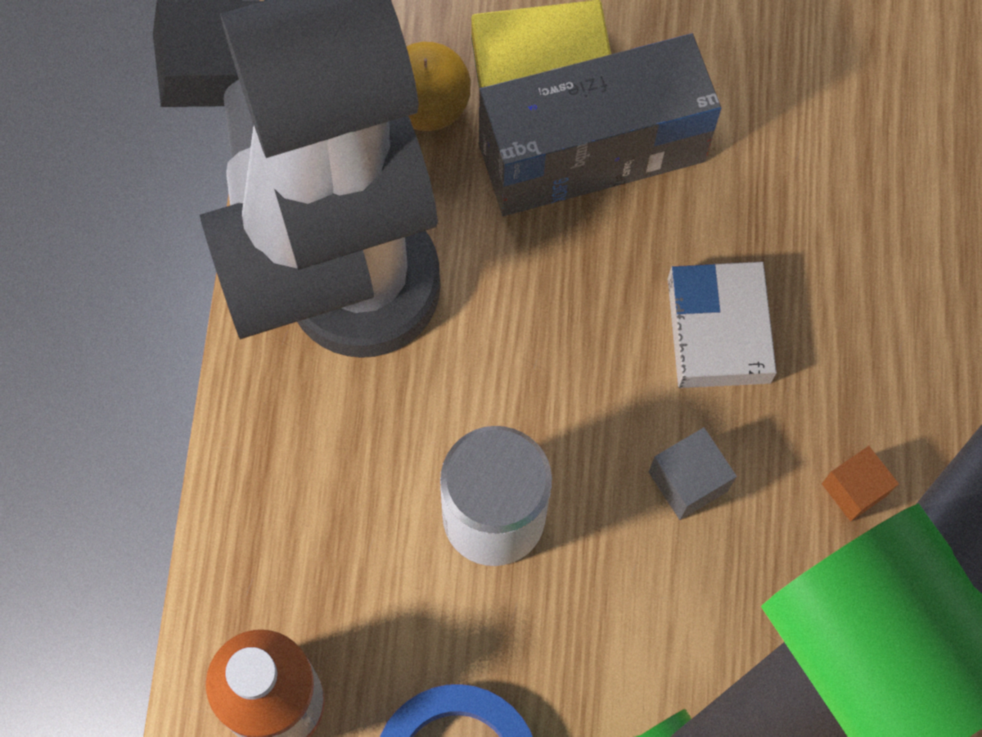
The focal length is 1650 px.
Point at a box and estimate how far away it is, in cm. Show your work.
Position in the image: (596, 124)
Edges: (482, 154), (714, 92)
Size in pixels = sqrt((714 - 482)^2 + (154 - 92)^2) = 240 px
True size: about 18.1 cm
Depth = focal length * true size / size in pixels = 1650 * 18.1 / 240 = 124.4 cm
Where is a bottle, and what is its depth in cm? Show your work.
Position in the image: (264, 686)
Edges: (205, 682), (321, 682)
Size in pixels = 321 - 205 = 116 px
True size: about 7.8 cm
Depth = focal length * true size / size in pixels = 1650 * 7.8 / 116 = 110.9 cm
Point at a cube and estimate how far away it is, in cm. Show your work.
Position in the image: (691, 473)
Edges: (662, 492), (721, 454)
Size in pixels = sqrt((721 - 662)^2 + (492 - 454)^2) = 70 px
True size: about 5.1 cm
Depth = focal length * true size / size in pixels = 1650 * 5.1 / 70 = 120.2 cm
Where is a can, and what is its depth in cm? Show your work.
Position in the image: (495, 495)
Edges: (441, 495), (549, 495)
Size in pixels = 549 - 441 = 108 px
True size: about 7.1 cm
Depth = focal length * true size / size in pixels = 1650 * 7.1 / 108 = 108.5 cm
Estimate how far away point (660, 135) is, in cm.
122.0
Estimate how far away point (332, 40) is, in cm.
94.8
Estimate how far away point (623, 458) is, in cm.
121.4
